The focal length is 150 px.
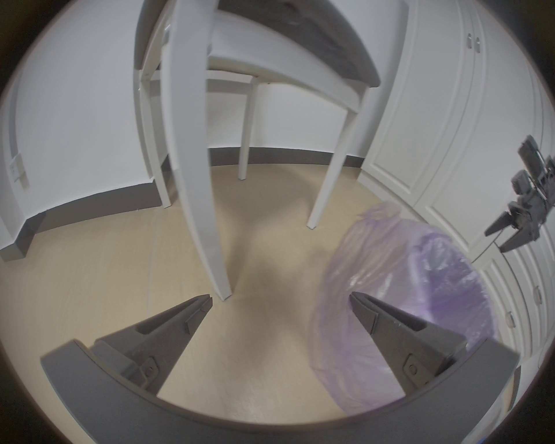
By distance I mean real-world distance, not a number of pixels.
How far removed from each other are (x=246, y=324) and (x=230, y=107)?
0.768 m

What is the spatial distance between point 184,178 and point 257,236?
1.076 ft

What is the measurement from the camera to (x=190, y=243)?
0.359m

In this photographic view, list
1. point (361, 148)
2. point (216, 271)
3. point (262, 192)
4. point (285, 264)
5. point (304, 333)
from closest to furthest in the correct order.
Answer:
point (216, 271) → point (304, 333) → point (285, 264) → point (262, 192) → point (361, 148)

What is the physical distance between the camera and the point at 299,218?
0.510 meters

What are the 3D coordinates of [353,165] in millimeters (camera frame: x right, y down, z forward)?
(627, -466, 1093)

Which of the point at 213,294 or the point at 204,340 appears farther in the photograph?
the point at 213,294

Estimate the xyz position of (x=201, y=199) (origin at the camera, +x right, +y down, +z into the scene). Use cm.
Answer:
(-6.4, -2.0, 11.9)

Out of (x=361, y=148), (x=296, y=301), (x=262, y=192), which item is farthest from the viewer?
(x=361, y=148)

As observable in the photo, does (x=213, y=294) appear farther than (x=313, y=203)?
No

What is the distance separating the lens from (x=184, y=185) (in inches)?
4.02

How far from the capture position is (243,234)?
16.29 inches

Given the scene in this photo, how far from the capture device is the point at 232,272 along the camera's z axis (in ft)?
1.071

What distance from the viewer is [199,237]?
14.2 centimetres

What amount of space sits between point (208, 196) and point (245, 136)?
0.488 m

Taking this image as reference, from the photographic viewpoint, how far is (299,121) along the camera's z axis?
70.4cm

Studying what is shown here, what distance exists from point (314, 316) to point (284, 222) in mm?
291

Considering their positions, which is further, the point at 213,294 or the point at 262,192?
the point at 262,192

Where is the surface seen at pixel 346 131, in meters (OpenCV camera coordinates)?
(0.155, -0.203, 0.283)

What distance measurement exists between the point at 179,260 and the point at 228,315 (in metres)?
0.177

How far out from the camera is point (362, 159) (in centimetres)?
108.2

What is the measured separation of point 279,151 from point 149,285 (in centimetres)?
80.7

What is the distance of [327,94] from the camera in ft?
0.491
